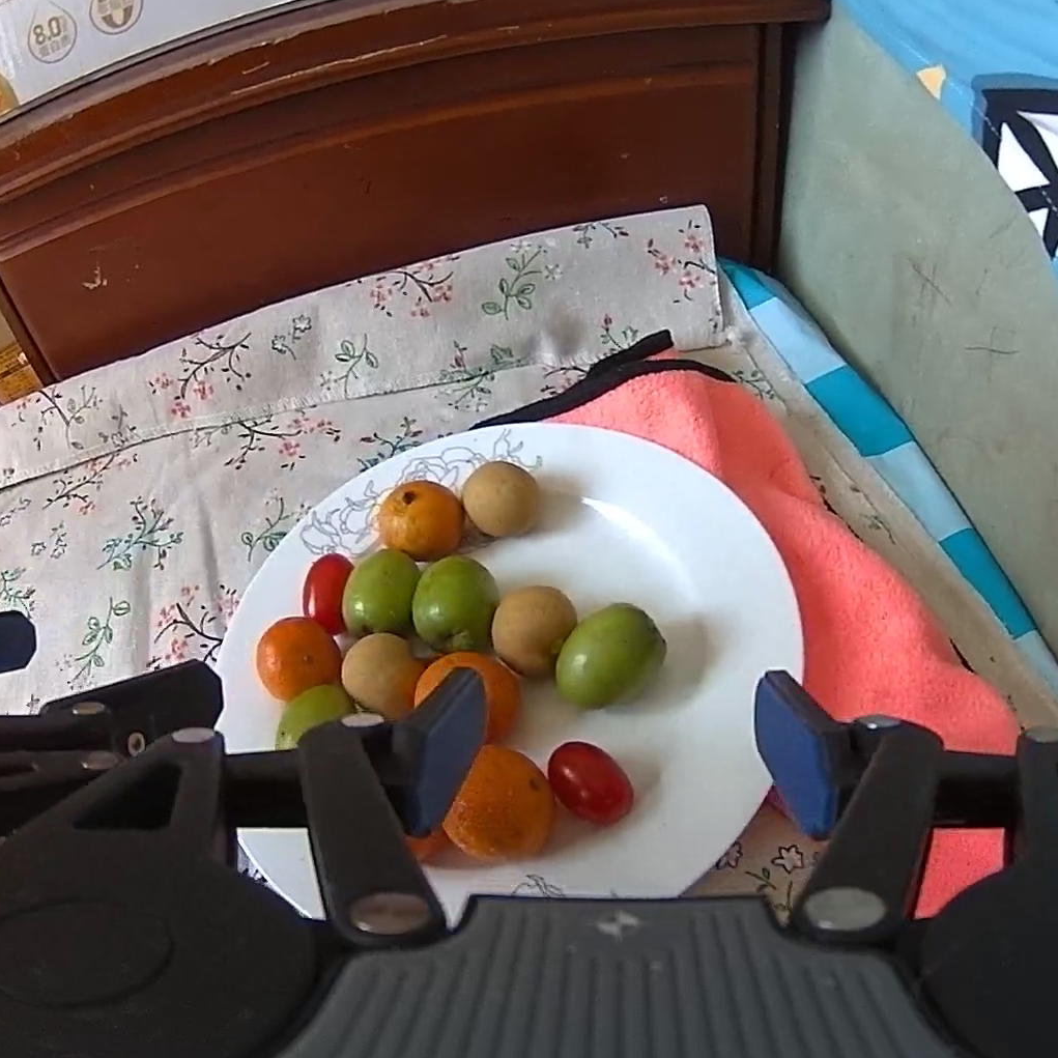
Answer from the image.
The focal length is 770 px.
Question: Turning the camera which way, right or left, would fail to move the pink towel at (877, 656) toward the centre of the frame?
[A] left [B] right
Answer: [A]

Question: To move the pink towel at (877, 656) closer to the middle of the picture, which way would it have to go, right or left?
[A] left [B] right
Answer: [A]

